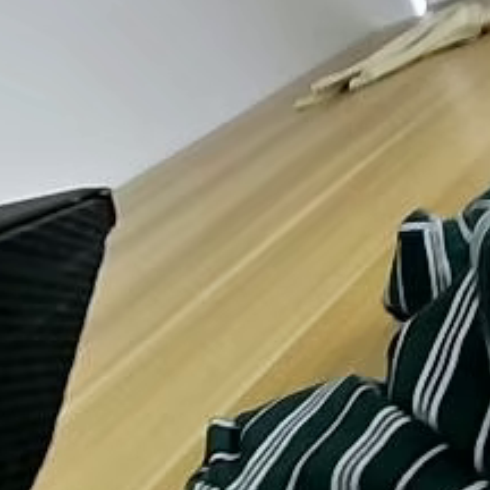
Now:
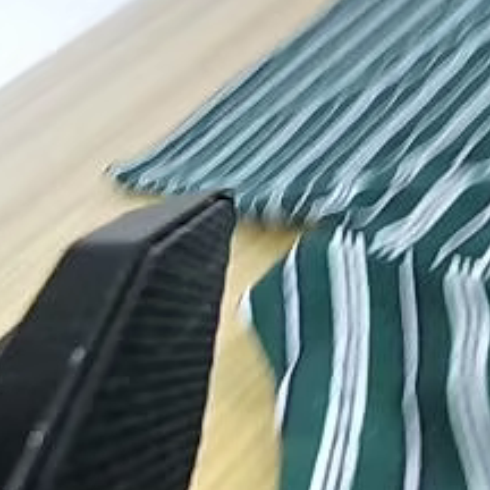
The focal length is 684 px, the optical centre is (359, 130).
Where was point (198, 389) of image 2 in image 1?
on the gripper
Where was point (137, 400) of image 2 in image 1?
on the gripper
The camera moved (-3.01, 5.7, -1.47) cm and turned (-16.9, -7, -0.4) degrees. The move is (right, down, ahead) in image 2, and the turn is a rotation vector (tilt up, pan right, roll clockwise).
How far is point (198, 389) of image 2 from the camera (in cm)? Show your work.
Match in image 1: it moves with the camera, so can't triangulate
Depth ~ 8.5 cm
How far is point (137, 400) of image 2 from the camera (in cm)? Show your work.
Match in image 1: it moves with the camera, so can't triangulate
Depth ~ 6.6 cm
